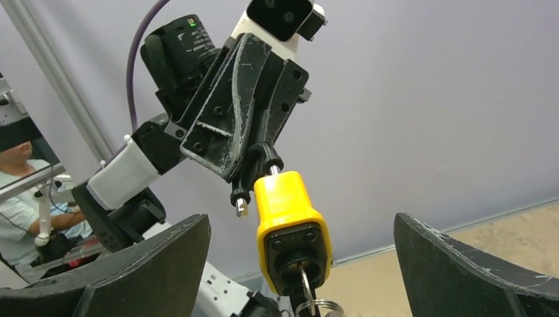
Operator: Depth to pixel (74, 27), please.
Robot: around 27.0 inches
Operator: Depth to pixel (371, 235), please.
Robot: around 32.2 inches
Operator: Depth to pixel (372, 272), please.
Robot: around 28.2 inches
